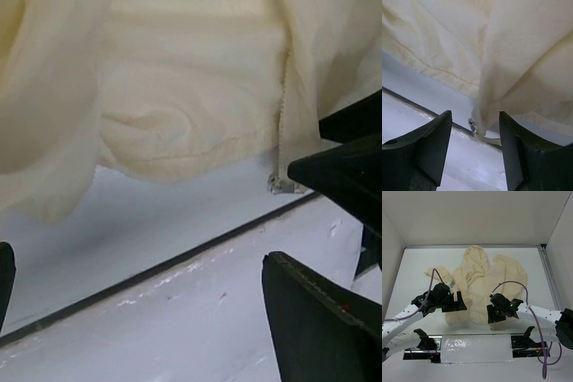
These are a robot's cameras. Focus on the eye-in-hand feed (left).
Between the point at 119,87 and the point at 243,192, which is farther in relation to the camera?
the point at 243,192

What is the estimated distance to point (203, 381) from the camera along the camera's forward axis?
39.6cm

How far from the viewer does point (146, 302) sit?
32.3 cm

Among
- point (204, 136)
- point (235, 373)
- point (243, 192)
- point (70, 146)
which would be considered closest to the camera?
point (70, 146)

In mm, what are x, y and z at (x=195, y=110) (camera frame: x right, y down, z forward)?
(2, -51, 295)

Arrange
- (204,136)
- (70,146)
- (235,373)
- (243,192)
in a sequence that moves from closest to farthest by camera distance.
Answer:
(70,146)
(204,136)
(243,192)
(235,373)

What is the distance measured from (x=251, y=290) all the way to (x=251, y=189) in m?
0.090

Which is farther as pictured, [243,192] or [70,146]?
[243,192]

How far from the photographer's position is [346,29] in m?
0.337

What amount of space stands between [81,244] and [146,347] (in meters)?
0.108

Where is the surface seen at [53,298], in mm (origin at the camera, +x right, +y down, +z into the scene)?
(-87, 68, 281)

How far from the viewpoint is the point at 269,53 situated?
12.35 inches

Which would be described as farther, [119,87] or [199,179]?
[199,179]

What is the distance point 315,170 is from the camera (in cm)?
29.4

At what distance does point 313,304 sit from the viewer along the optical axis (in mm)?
103

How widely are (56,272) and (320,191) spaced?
0.576ft

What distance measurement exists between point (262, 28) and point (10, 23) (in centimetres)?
16.9

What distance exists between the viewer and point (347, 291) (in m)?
0.106

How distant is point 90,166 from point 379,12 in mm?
249

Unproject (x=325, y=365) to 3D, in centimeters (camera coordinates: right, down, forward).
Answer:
(2.8, 3.6, 9.6)

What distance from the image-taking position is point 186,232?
1.078 ft

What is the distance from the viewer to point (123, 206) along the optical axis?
0.289 meters

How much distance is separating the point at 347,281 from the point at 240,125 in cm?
24.1
